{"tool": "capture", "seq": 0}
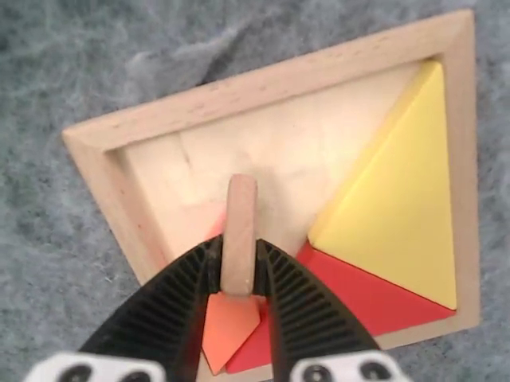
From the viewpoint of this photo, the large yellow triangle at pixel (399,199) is 12.8 cm away.
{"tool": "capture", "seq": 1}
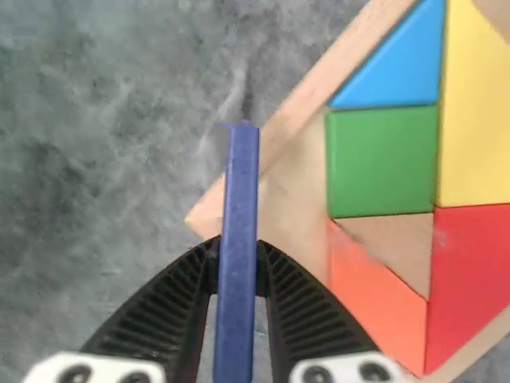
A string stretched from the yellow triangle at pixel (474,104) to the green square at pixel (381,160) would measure 3.4 cm.
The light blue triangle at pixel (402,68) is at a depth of 11.8 cm.
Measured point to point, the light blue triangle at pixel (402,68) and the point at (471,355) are 11.1 cm apart.
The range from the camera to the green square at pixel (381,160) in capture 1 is 12.4 cm.
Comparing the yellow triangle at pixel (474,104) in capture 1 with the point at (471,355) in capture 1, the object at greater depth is the point at (471,355) in capture 1.
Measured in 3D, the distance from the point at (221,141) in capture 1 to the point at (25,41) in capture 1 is 7.5 cm.
